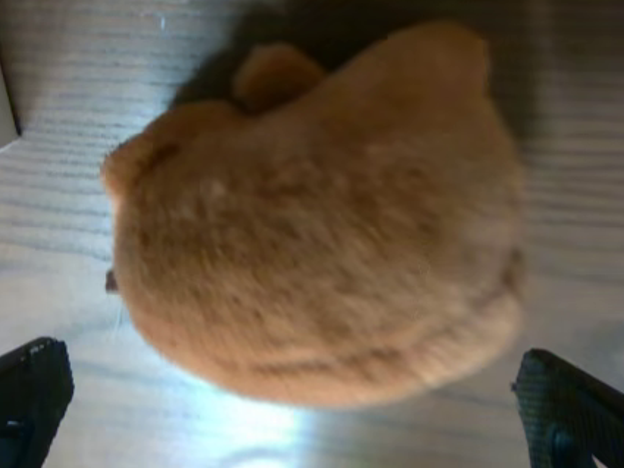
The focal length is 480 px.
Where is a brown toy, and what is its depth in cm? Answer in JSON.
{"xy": [317, 275], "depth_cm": 9.1}
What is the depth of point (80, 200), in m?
0.183
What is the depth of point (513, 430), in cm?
21.5
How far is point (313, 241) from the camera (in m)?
0.091
